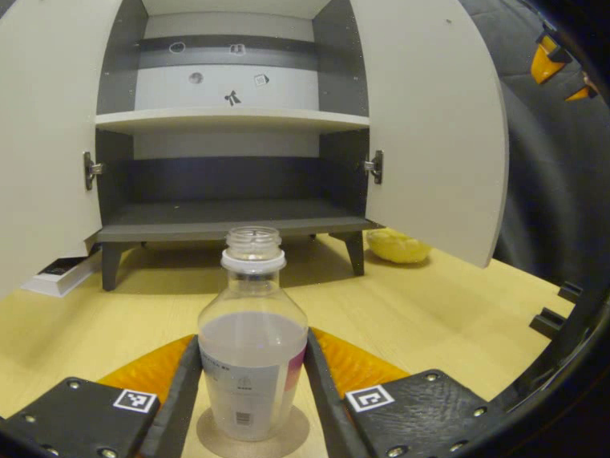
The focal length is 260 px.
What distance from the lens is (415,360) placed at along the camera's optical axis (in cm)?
27.2

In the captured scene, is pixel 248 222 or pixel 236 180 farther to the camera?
pixel 236 180

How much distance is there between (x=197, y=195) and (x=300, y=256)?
11.33 inches

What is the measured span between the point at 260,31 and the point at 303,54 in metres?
0.139

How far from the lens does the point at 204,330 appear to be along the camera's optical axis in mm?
114

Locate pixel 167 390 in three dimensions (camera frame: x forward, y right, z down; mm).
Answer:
(80, -53, 84)

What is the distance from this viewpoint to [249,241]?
0.118 meters

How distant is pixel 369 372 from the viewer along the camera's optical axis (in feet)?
0.342

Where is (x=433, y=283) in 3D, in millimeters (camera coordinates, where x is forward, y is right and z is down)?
(464, 265, 126)

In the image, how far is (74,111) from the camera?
0.195 metres

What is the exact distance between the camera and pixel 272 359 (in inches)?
4.35

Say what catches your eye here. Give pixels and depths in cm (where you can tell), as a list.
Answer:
- bottle [252,342]: 10.9 cm
- coaster [253,451]

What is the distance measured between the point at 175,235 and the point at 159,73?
503 millimetres

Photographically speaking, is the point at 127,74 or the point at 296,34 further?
the point at 296,34

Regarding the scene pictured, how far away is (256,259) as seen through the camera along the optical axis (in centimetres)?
11.7

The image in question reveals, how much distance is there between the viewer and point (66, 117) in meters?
0.179

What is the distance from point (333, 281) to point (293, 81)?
1.854 feet

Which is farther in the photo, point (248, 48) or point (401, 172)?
point (248, 48)
